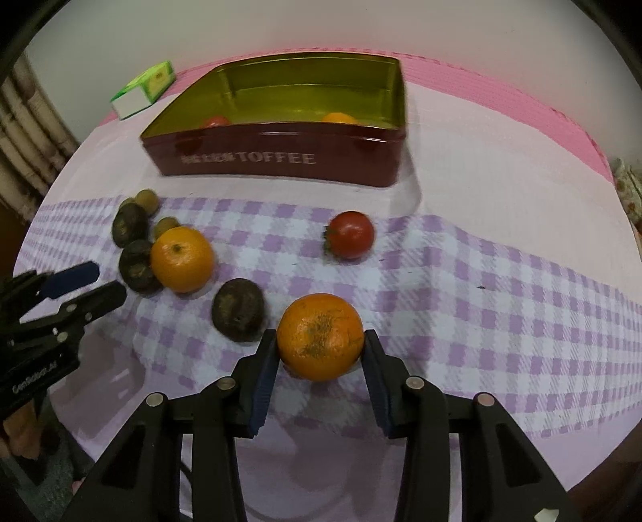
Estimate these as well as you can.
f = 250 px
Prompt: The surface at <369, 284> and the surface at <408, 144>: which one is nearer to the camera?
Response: surface at <369, 284>

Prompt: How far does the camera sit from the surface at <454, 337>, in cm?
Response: 11.7

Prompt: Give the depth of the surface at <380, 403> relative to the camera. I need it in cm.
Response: 7.5

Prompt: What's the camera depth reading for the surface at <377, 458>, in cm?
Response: 10.3

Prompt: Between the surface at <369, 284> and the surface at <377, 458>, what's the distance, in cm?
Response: 10.1

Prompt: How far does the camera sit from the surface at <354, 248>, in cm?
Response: 13.5

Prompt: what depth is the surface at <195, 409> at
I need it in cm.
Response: 6.1

